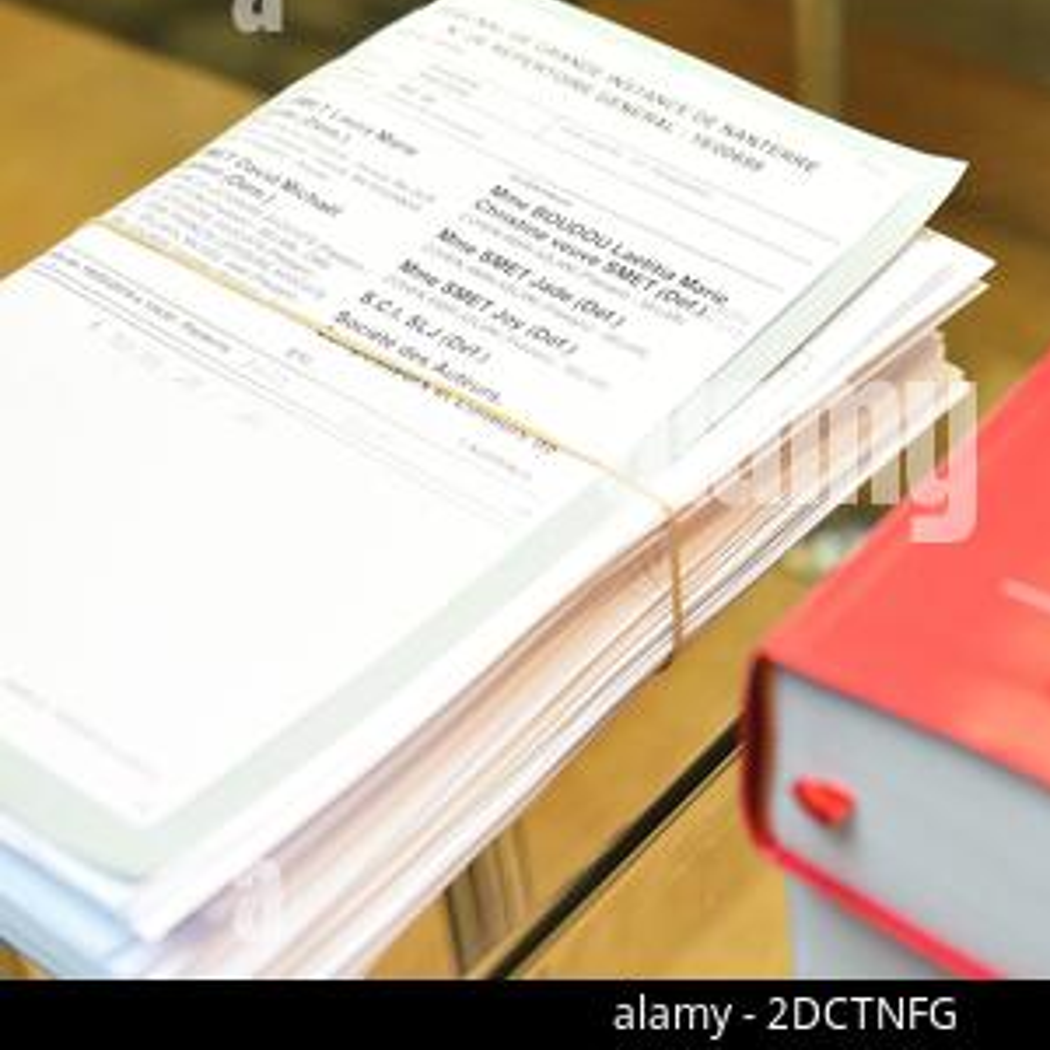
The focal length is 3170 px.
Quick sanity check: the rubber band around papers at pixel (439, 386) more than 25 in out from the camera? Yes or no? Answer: yes
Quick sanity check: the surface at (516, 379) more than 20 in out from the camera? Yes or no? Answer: yes
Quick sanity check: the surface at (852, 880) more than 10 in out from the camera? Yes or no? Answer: yes
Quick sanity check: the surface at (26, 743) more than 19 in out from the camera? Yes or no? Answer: yes
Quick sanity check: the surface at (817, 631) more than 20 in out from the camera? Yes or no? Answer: yes
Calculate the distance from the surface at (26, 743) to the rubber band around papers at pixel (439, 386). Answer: 18 cm
